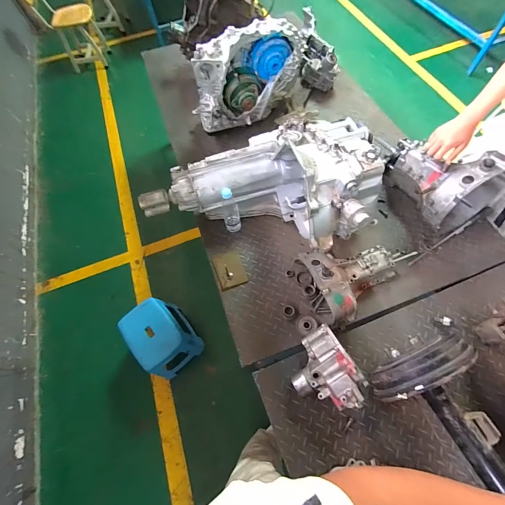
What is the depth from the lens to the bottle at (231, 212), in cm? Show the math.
Opposite edges: (226, 187), (234, 232)
Actual span across the view ~ 17.8 cm
Apparent span = sqrt((234 - 226)**2 + (232 - 187)**2) = 46 px
Focal length ~ 270 px
Depth = focal length * actual span / apparent span = 270 * 17.8 / 46 = 104.5 cm
